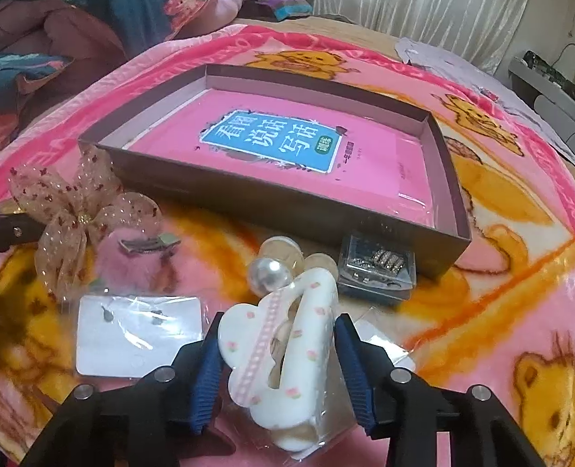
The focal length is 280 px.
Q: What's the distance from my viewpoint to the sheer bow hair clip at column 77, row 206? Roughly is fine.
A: 0.14 metres.
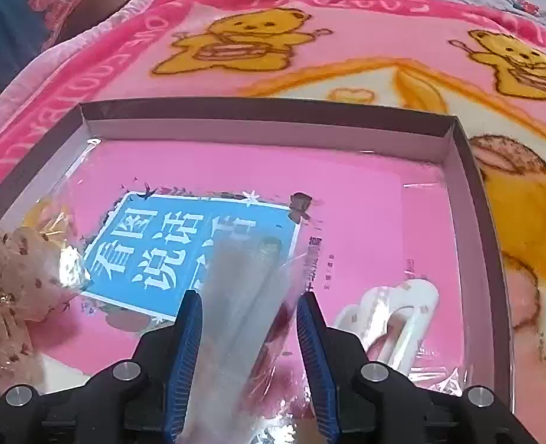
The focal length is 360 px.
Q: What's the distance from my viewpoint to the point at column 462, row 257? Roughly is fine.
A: 0.18 metres.
